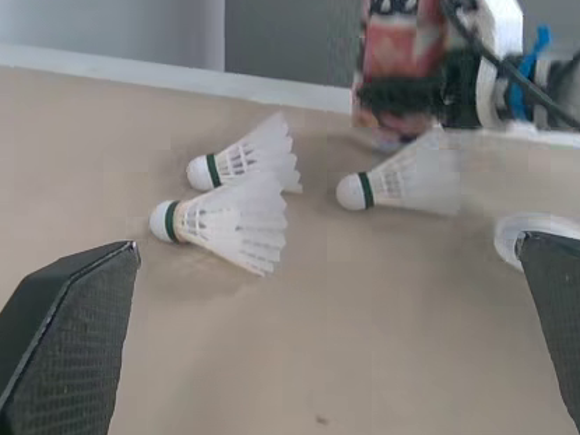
Q: Depth reading at the tube at pixel (414,9), in centimetres? Return JSON.
A: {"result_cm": 42.2}
Q: Where along the depth axis is the point at (527,262), counting from the camera, in centimetres? Return JSON.
A: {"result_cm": 10.0}
Q: Given the point at (246,414) and the point at (227,318), return the one closer to the camera. Return JSON.
A: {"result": "point at (246,414)"}
Q: I want the depth gap: how far behind the point at (380,379) is the point at (208,165), in centimetres? Return JSON.
A: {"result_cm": 13.2}
Q: How far off is the tube at pixel (414,9) from the point at (208,165), in centimetres? Return JSON.
A: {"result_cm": 19.7}
